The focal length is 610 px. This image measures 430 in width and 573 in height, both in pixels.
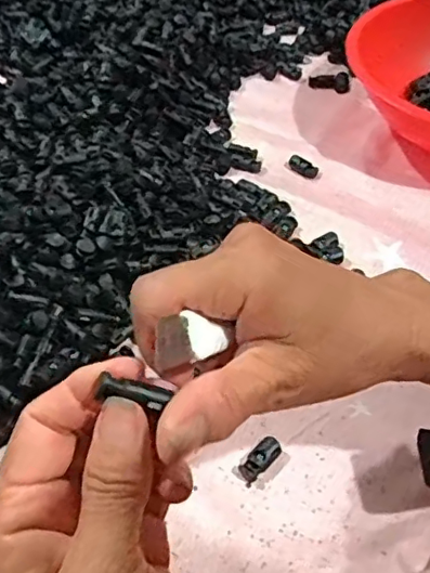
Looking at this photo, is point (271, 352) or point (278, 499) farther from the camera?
point (278, 499)

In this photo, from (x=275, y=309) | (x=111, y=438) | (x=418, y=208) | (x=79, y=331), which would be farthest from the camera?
(x=418, y=208)

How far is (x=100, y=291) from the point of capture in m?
0.427

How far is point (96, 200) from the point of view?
0.471 m

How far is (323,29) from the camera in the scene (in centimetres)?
66.8

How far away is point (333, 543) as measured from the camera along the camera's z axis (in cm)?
33.0

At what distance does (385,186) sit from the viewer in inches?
19.98

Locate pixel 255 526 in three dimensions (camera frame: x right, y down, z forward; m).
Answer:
(0.023, 0.132, 0.338)

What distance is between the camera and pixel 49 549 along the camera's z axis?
20.8 cm

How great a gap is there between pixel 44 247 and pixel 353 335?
0.262 metres

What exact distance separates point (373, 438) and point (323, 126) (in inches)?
12.51

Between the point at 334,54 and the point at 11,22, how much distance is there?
34.6 centimetres

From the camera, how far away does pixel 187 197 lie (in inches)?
18.94

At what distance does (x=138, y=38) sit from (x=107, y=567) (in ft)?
1.621

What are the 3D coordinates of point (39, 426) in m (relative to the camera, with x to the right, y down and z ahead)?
(-0.063, 0.050, 0.227)

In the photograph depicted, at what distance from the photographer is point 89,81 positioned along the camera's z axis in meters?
0.559

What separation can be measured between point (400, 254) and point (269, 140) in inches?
6.84

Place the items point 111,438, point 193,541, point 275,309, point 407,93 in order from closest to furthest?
point 111,438 < point 275,309 < point 193,541 < point 407,93

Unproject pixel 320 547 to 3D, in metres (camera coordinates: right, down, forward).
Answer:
(0.057, 0.140, 0.329)

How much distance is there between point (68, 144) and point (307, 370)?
35.9 cm

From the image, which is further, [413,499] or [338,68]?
[338,68]

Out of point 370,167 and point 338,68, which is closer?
point 370,167

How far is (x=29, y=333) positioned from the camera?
403mm
